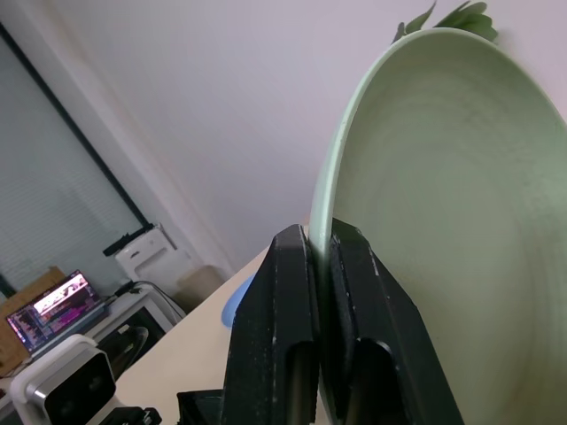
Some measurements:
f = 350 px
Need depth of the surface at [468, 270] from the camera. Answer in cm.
about 15.3 centimeters

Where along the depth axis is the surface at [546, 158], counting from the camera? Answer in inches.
about 6.8 inches

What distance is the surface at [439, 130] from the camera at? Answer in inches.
about 5.9 inches

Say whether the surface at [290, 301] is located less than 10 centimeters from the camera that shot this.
yes

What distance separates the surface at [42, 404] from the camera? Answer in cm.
about 18.7 centimeters

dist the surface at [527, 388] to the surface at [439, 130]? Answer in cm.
about 11.7 centimeters

